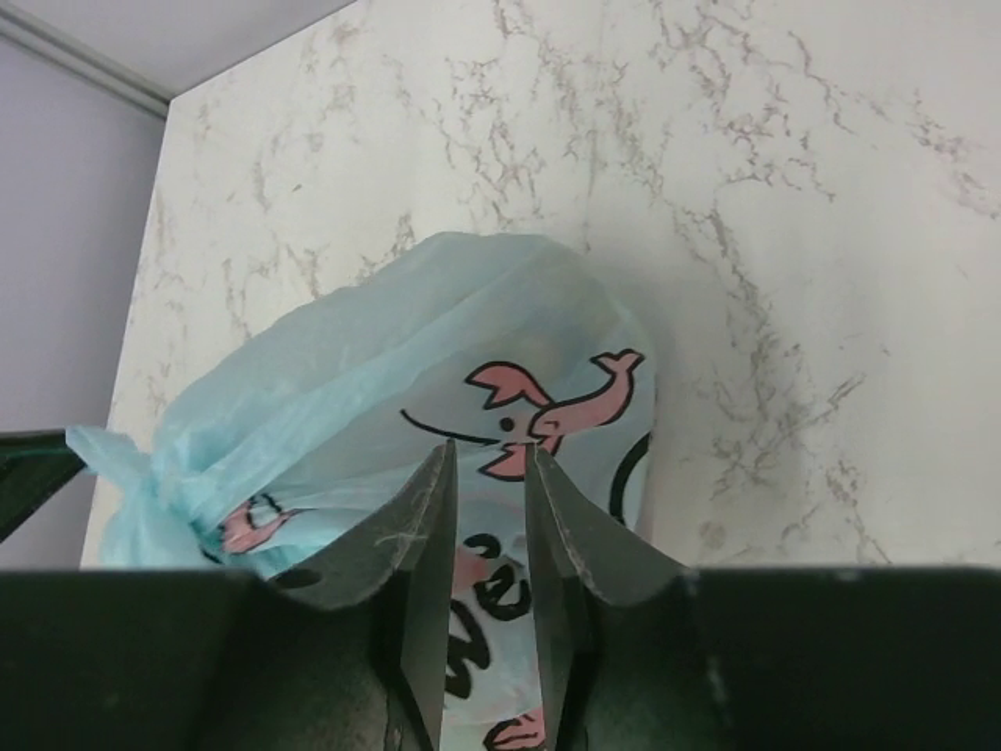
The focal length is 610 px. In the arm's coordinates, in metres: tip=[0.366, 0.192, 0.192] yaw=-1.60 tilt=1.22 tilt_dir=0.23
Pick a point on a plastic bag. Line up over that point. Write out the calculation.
Plastic bag: at (485, 343)
Where the gripper would land: (707, 503)
Error right in the picture ≈ -0.033 m
Error up in the picture ≈ 0.050 m
Picture right, in the arm's axes = (cos(yaw), sin(yaw)) = (cos(-1.60), sin(-1.60)) = (-0.029, -1.000)
Picture up, in the arm's axes = (-sin(yaw), cos(yaw)) = (1.000, -0.029)
Move = error right × picture right + error up × picture up = -0.033 × (-0.029, -1.000) + 0.050 × (1.000, -0.029) = (0.051, 0.032) m
New position = tip + move = (0.366, 0.192) + (0.051, 0.032) = (0.417, 0.224) m
Length of the move = √(0.051² + 0.032²) = 0.060 m
Lined up before moving (within 0.02 m)? 0.060 ≥ 0.02, so no
